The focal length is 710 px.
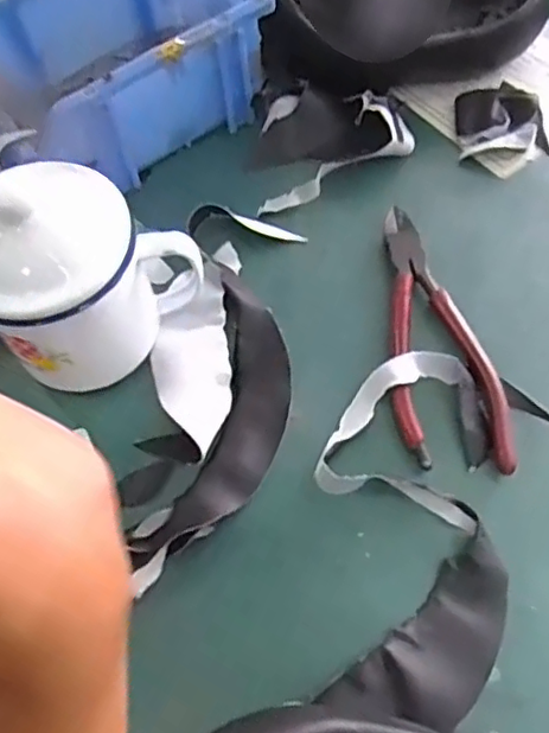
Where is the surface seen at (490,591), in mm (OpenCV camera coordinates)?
(94, 98, 310)

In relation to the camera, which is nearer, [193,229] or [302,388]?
[302,388]

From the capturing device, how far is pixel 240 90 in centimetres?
43.6

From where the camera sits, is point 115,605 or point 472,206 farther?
point 472,206

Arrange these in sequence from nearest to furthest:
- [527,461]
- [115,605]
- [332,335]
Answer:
1. [115,605]
2. [527,461]
3. [332,335]

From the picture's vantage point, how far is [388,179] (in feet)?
1.415

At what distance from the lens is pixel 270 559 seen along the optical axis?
0.328m

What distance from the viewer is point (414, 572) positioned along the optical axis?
1.060ft

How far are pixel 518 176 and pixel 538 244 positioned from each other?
55 mm

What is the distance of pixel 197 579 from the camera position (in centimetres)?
32.3

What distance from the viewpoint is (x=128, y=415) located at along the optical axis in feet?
1.191

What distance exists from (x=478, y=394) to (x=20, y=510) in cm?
26.6

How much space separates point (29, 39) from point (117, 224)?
209 mm

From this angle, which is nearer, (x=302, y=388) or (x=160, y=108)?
(x=302, y=388)

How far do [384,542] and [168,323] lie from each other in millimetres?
160

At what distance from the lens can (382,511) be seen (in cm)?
33.6

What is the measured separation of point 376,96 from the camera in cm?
44.4

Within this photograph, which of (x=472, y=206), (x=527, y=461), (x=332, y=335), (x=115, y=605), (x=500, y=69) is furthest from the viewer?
(x=500, y=69)

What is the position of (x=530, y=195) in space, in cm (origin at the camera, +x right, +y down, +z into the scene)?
(15.1, -10.1, 42.0)

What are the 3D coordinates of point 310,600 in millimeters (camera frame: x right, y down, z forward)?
(16, 106, 321)

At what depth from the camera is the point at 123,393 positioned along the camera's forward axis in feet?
1.214

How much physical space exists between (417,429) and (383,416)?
0.019 m

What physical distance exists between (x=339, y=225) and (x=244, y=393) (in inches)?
4.79
